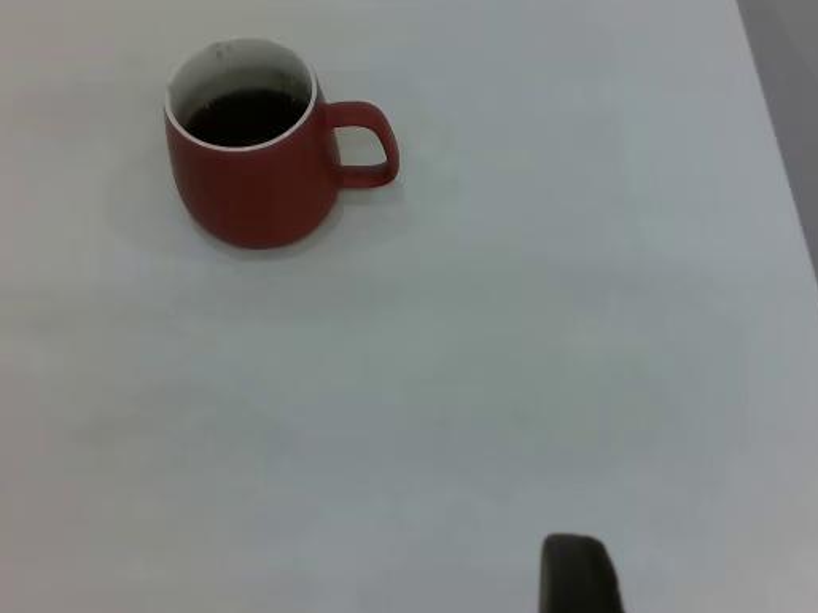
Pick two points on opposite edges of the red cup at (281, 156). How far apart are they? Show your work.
True size ≈ 11.6 cm
Edges: (210, 45), (322, 221)
Size in pixels = sqrt((322 - 210)^2 + (221 - 45)^2) = 209 px
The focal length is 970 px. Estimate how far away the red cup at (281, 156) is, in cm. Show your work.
Distance from the camera = focal length * true size / size in pixels = 970 * 11.6 / 209 = 53.8 cm
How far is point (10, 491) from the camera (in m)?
0.495
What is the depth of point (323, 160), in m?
0.540
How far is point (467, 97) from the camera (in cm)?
63.1
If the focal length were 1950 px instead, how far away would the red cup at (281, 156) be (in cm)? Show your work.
Distance from the camera = focal length * true size / size in pixels = 1950 * 11.6 / 209 = 108.2 cm
